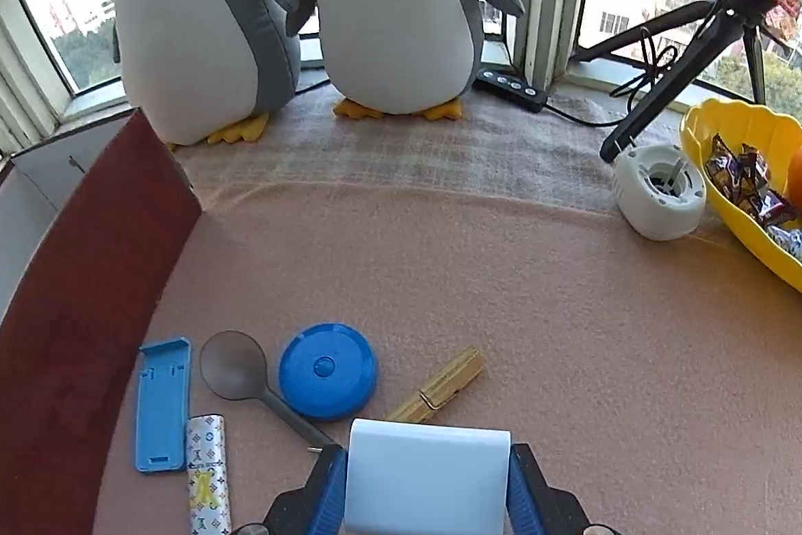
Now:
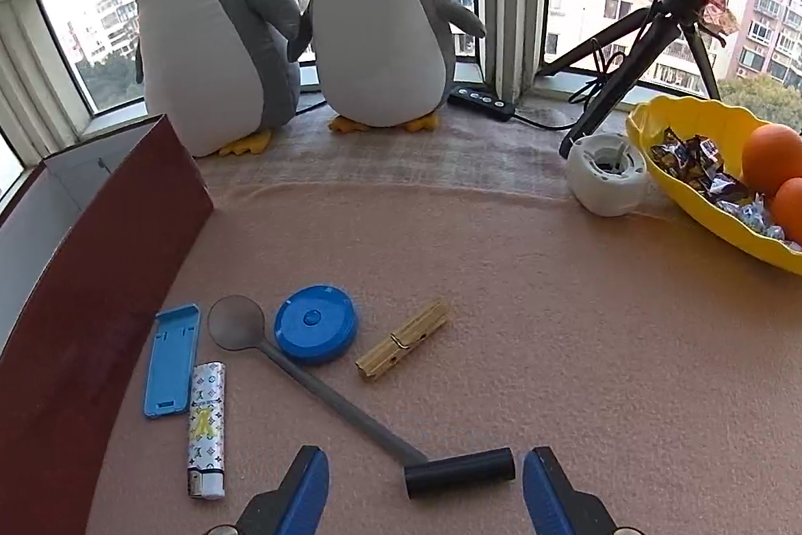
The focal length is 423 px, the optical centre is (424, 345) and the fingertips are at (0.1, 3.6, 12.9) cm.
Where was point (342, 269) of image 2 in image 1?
[355, 299]
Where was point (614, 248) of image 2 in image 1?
[663, 279]
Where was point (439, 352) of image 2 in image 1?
[474, 410]
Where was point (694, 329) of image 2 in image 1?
[741, 379]
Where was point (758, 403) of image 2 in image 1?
[795, 458]
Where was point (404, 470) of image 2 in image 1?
out of view
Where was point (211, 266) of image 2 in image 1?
[200, 288]
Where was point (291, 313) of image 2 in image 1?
[299, 359]
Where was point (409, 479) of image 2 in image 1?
out of view
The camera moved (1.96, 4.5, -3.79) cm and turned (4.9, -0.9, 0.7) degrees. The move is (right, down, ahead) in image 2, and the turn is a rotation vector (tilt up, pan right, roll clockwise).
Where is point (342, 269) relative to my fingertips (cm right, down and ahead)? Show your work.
Same point in image 1: (355, 299)
Lens distortion: small
Corrected for the turn = (355, 299) rotated by (-4.9, 0.9, -0.7) degrees = (362, 336)
Disparity in y = 336 - 269 = 67 px
Pixels from centre = 336 - 345 = -9 px
Depth = (focal length × move down - pixels from centre × move ahead) / disparity = (423 × 4.5 - (-9) × (-3.79)) / 67 = (1903.5 - 34.11) / 67 = 1869.39 / 67 = 27.9 cm
Right of the camera ≈ -5.6 cm
Down from the camera ≈ -5.2 cm
From the fingertips = (right, down, depth) - fingertips = (-5.6, -5.2, 27.9) - (0.1, 3.6, 12.9) = (-5.7, -8.8, 15.0) cm
Would closing now pinch that exact spot? no
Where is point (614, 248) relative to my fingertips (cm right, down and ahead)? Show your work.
Same point in image 1: (663, 279)
Lens distortion: large, but it mostly cancels out here
Corrected for the turn = (663, 279) rotated by (-4.9, 0.9, -0.7) degrees = (669, 312)
Disparity in y = 312 - 248 = 64 px
Pixels from centre = 312 - 345 = -33 px
Depth = (focal length × move down - pixels from centre × move ahead) / disparity = (423 × 4.5 - (-33) × (-3.79)) / 64 = (1903.5 - 125.07) / 64 = 1778.43 / 64 = 27.8 cm
Right of the camera ≈ 13.7 cm
Down from the camera ≈ -7.0 cm
From the fingertips = (right, down, depth) - fingertips = (13.7, -7.0, 27.8) - (0.1, 3.6, 12.9) = (13.6, -10.6, 14.9) cm
Would closing now pinch that exact spot? no
